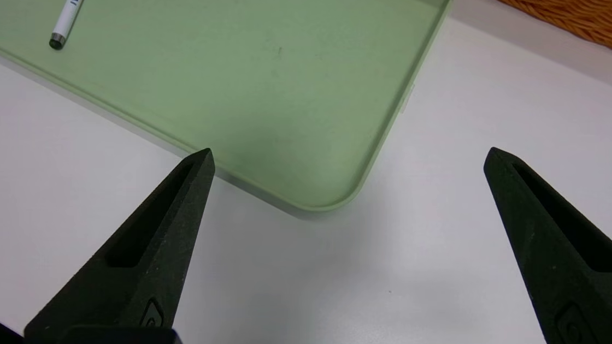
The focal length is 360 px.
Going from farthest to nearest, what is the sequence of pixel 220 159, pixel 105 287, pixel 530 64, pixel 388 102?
pixel 530 64
pixel 388 102
pixel 220 159
pixel 105 287

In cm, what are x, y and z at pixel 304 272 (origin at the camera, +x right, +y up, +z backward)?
(-0.1, -6.6, -23.1)

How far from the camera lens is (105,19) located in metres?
0.297

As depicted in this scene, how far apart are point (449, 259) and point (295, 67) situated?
185 mm

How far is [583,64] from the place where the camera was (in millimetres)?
301

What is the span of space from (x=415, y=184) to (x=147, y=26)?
25.0cm

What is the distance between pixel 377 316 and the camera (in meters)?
0.223

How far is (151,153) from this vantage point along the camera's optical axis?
25.8 cm

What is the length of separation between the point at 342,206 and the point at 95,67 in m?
0.220

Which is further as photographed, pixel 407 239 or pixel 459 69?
pixel 459 69

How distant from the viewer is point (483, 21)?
315mm

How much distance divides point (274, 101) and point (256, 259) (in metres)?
0.119

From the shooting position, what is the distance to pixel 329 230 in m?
0.242

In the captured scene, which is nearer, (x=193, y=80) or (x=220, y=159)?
(x=220, y=159)

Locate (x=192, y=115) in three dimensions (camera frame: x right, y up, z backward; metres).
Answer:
(-0.085, 0.042, -0.269)

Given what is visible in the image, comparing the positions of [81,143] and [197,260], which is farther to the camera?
[81,143]

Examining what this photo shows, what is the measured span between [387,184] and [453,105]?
0.091 m

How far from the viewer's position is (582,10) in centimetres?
28.7

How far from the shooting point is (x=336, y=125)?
0.269 meters

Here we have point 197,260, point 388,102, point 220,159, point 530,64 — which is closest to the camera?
point 197,260

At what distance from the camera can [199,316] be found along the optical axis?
0.220 meters

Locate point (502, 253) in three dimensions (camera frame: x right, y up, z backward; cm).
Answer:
(13.6, -5.6, -23.9)

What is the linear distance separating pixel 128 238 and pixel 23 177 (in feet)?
0.754
